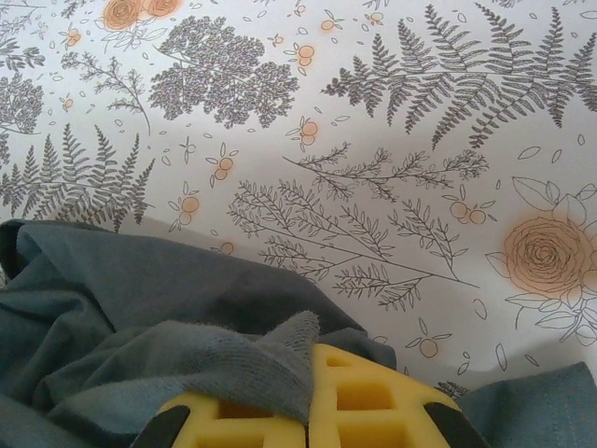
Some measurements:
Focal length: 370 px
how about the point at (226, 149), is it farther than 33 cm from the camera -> No
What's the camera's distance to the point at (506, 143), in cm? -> I'd say 20.5 cm.
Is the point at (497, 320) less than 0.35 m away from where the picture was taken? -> Yes
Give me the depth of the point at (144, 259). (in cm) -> I'd say 21.8 cm.
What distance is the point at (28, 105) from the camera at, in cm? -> Approximately 31.3 cm.
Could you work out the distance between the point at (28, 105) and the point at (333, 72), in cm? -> Approximately 26.8 cm.
